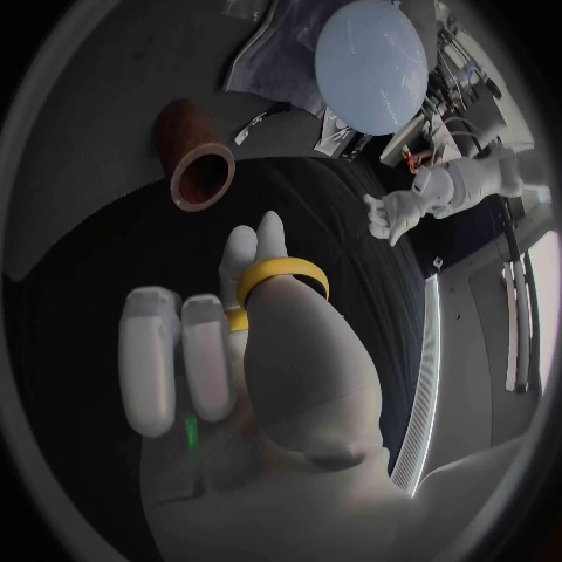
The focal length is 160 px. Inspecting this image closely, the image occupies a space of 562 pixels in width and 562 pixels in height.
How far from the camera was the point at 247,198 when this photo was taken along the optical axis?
0.679 meters

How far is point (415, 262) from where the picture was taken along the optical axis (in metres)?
1.949

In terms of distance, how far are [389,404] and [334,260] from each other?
3.069 ft

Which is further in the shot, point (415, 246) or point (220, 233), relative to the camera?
point (415, 246)

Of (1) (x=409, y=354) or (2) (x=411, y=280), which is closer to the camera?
(1) (x=409, y=354)

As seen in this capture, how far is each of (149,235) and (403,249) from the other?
2.483 m

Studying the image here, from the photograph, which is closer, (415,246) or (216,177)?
(216,177)

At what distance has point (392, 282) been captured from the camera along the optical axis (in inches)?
49.15

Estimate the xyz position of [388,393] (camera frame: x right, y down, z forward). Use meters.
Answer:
(0.789, 0.648, 0.846)

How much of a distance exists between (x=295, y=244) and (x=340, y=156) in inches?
15.46

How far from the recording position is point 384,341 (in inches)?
37.63

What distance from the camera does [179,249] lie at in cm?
46.5

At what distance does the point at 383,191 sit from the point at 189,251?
269.1cm

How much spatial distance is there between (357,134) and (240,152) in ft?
1.669

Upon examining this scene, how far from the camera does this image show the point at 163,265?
0.426 metres

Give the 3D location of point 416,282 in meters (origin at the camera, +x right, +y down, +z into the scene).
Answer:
(1.982, 0.024, 1.730)

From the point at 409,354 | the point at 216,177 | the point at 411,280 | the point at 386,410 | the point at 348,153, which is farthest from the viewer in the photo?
the point at 411,280

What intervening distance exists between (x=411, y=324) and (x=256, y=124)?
1.917 metres

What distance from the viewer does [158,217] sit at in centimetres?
44.4

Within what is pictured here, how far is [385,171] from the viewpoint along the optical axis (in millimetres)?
2019

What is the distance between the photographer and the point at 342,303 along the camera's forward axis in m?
0.824

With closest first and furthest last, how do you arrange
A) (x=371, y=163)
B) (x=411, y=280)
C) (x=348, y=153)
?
(x=348, y=153)
(x=411, y=280)
(x=371, y=163)

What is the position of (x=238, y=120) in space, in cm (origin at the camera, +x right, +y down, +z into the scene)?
(-6.9, -22.8, 21.9)
